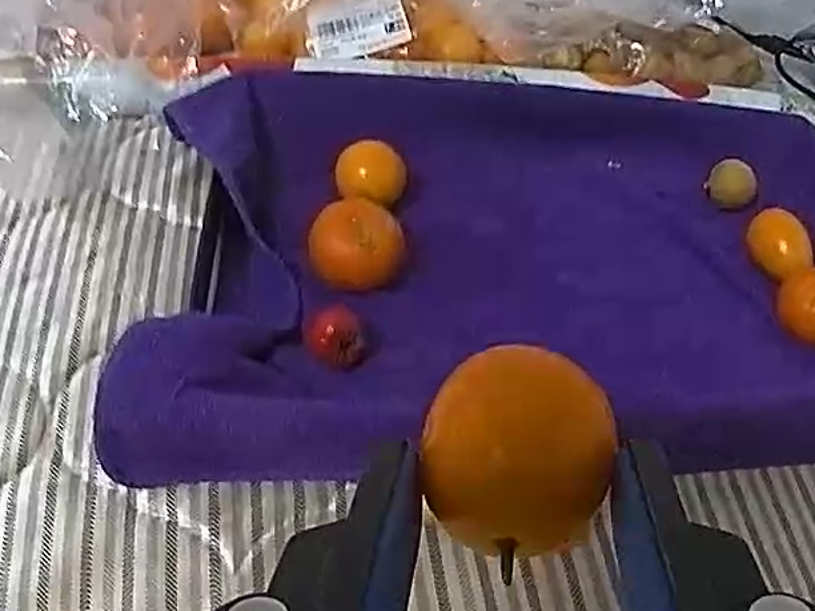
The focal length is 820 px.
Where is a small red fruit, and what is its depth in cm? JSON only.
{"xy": [330, 336], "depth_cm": 30.5}
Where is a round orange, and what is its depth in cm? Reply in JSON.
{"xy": [516, 455], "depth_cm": 11.2}
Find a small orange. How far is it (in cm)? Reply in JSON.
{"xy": [353, 245], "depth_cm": 33.0}
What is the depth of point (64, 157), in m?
0.38
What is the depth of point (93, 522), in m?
0.25
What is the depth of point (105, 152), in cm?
38.6
